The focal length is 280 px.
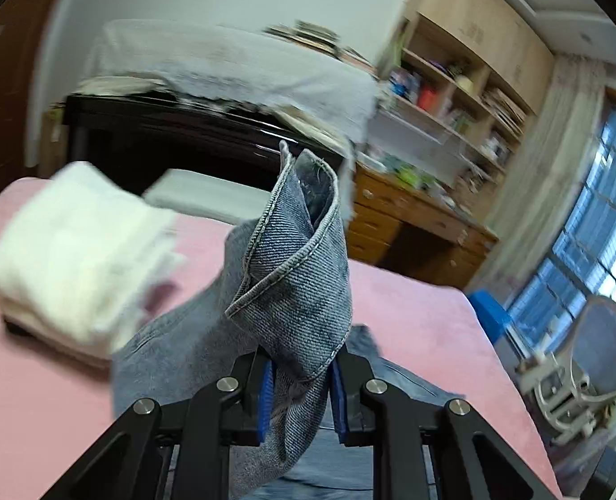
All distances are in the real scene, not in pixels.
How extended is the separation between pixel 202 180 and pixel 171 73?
0.599 metres

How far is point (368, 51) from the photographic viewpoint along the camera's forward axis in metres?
1.265

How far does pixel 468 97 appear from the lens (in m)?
1.359

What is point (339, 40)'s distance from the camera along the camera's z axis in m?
1.132

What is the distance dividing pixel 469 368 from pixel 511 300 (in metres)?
1.368

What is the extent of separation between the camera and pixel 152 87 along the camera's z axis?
39.57 inches

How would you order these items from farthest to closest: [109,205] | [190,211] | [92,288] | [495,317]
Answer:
[495,317] → [190,211] → [109,205] → [92,288]

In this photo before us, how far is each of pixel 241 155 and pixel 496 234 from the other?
1.755 metres

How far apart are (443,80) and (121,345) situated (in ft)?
6.322

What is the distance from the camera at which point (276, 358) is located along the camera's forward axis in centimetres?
9.1

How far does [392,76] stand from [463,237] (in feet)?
3.531

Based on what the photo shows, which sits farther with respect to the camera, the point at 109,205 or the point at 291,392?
the point at 109,205

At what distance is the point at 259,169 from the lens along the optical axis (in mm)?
1295

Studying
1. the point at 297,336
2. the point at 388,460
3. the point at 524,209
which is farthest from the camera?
the point at 524,209

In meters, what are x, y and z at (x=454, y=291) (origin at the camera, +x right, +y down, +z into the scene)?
(0.590, 0.159, 0.981)

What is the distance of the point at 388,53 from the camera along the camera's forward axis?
1225 mm

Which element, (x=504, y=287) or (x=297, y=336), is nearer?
(x=297, y=336)

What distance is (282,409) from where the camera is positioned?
90mm

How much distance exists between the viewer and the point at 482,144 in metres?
1.571

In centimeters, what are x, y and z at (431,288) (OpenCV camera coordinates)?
(44.1, 13.4, 90.6)

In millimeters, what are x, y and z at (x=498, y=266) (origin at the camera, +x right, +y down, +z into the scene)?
(1348, 98, 1601)

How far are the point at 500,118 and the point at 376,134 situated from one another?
0.964 m

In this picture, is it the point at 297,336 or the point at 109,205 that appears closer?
the point at 297,336
